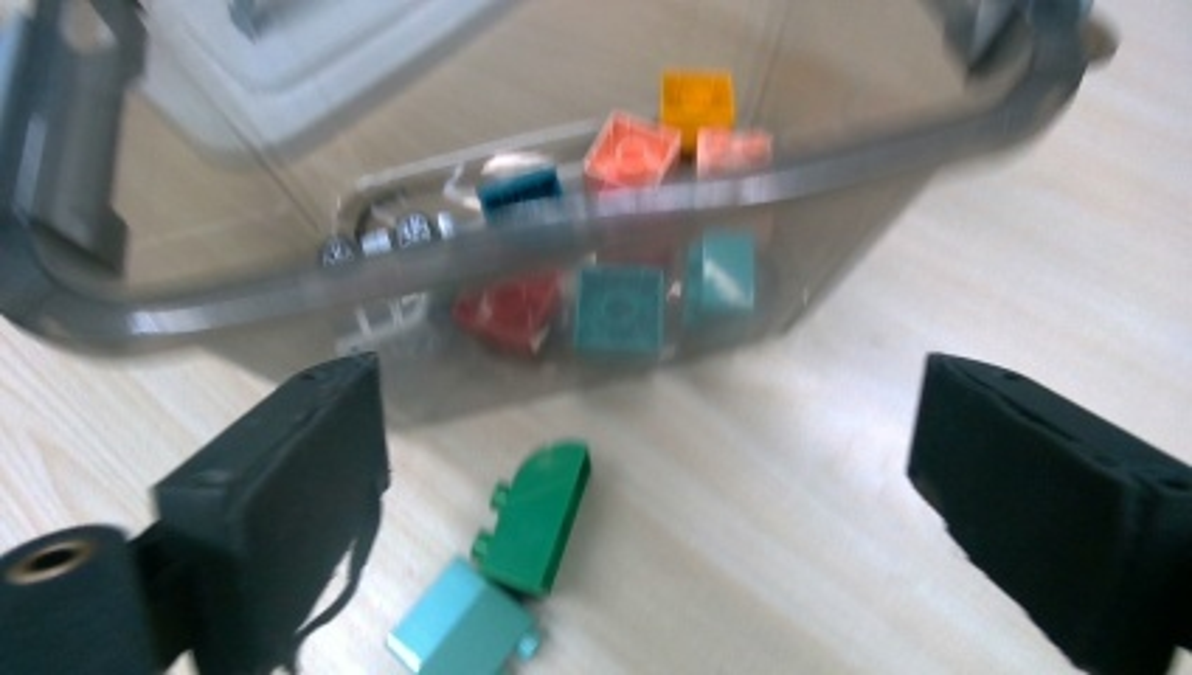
From the image, the width of the green brick at pixel [538, 516] is estimated at 27 millimeters.
The overall length of the green brick at pixel [538, 516] works out to 47 millimeters.
Taking depth into account, the light teal brick at pixel [454, 637] and the bin at pixel [223, 302] are 115 millimeters apart.
Ranking the light teal brick at pixel [454, 637] and the bin by depth, the farther comes out as the light teal brick.
